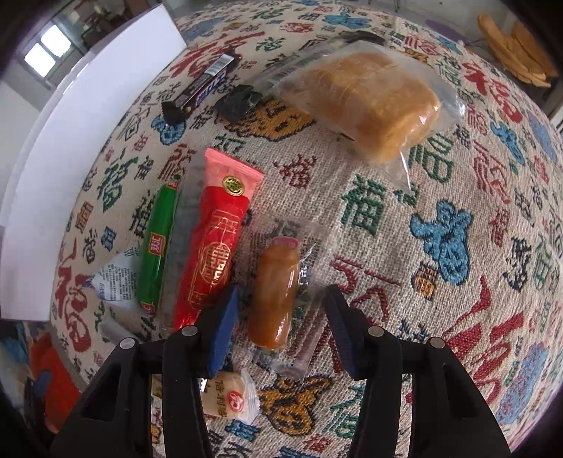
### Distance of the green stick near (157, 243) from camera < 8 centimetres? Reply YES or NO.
NO

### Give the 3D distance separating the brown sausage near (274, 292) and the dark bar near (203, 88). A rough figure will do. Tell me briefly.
Somewhere around 19 centimetres.

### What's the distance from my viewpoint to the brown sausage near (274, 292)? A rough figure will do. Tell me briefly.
Around 11 centimetres.

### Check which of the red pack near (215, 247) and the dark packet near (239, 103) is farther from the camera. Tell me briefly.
I'd go with the dark packet.

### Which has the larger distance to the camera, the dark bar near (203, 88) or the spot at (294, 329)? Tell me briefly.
The farther one is the dark bar near (203, 88).

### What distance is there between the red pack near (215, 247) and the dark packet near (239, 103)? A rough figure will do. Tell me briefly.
It's about 12 centimetres.

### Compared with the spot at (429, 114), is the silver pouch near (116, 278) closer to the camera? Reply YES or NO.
NO

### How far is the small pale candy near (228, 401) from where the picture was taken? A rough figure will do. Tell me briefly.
The camera is 10 centimetres from the small pale candy near (228, 401).

